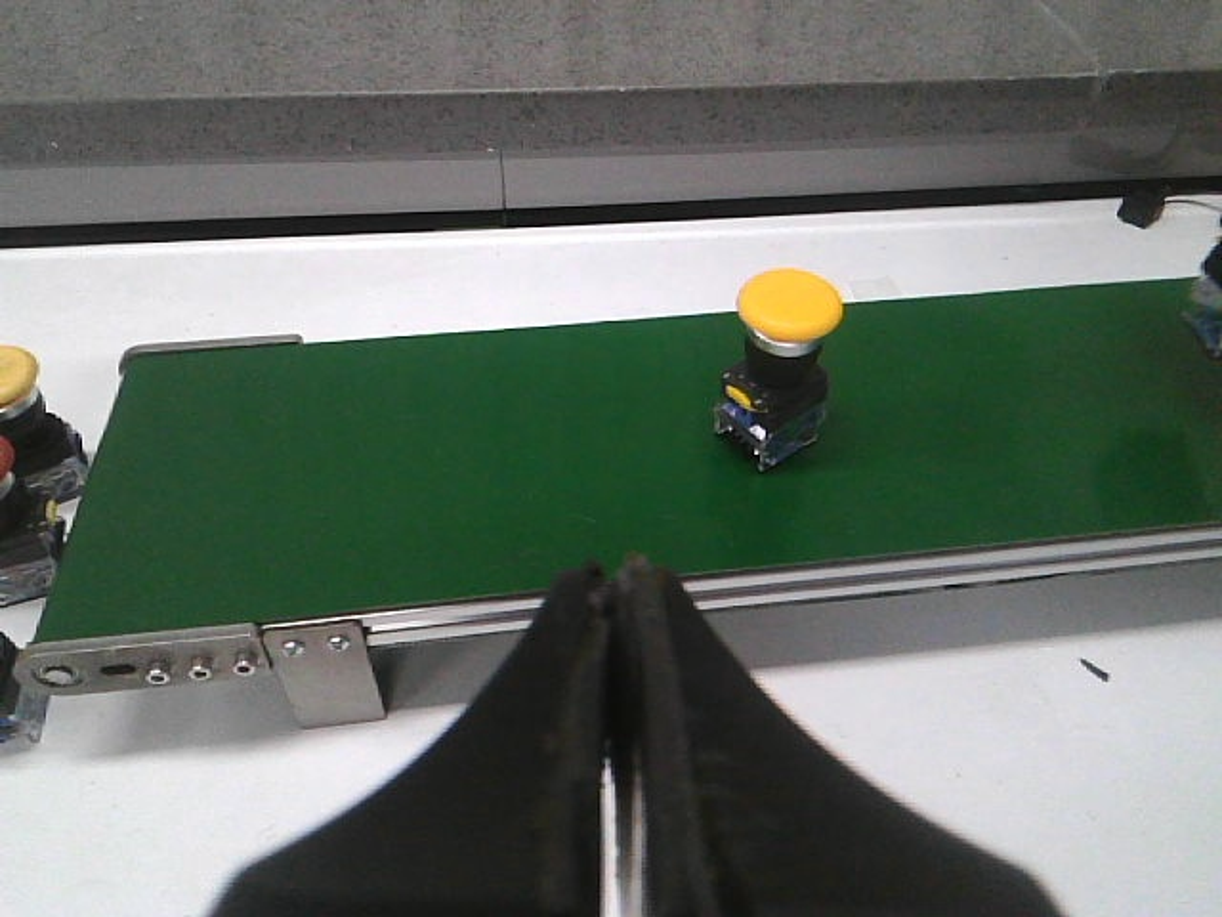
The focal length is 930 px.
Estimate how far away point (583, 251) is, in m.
0.598
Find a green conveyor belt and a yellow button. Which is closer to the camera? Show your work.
Green conveyor belt: at (316, 478), depth ≈ 37.0 cm
Yellow button: at (787, 304), depth ≈ 33.5 cm
Compare the depths: 33.5 < 37.0
Closer: yellow button
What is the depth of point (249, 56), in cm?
56.1
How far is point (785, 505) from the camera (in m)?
0.364
